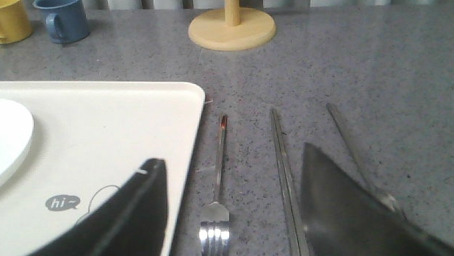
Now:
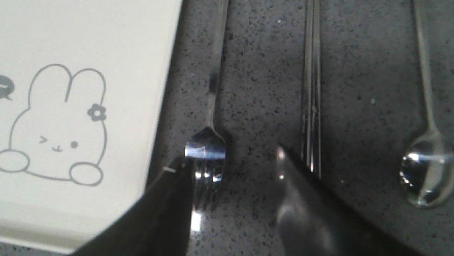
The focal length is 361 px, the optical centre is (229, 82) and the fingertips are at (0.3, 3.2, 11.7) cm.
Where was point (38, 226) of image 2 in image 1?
out of view
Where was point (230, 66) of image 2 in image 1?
[228, 174]
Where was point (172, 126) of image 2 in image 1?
[190, 214]
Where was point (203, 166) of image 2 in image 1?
[213, 227]
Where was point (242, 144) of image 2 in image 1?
[242, 219]
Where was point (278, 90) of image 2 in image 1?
[264, 184]
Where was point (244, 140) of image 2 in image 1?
[243, 217]
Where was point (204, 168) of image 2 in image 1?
[214, 230]
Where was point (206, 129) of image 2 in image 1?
[214, 204]
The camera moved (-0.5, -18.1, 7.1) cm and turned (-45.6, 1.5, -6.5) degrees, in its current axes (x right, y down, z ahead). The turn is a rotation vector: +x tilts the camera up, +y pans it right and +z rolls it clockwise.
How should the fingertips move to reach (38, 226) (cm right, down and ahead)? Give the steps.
Same point in image 1: out of view, so can't triangulate
Estimated depth ≈ 21.9 cm
Right of the camera ≈ -11.4 cm
Down from the camera ≈ 8.6 cm
Offset = (right, down, depth) - fingertips = (-11.4, 8.6, 21.9) - (0.3, 3.2, 11.7) = (-11.7, 5.4, 10.2) cm
Between the fingers? no
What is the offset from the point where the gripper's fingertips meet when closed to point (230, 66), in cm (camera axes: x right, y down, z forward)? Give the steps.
Same point in image 1: (228, 174)
Lens distortion: small
Corrected for the turn = (228, 174) rotated by (45.6, -1.5, 6.5) degrees = (224, -138)
Shift in y = -138 - 66 = -204 px
Pixels from centre = -138 - 82 = -220 px
Depth = (focal length * move down - pixels from centre * move ahead) / shift = (361 * (-18.1) - (-220) * 7.1) / (-204) = (-6534.1 - (-1562)) / (-204) = -4972.1 / (-204) = 24.4 cm
Right of the camera = (x - centre x) * depth / focal length = (230 - 229) * 24.4 / 361 = 0.1 cm
Down from the camera = (y - centre y) * depth / focal length = (66 - 82) * 24.4 / 361 = -1.1 cm
Offset = (right, down, depth) - fingertips = (0.1, -1.1, 24.4) - (0.3, 3.2, 11.7) = (-0.2, -4.3, 12.7) cm
Between the fingers? no
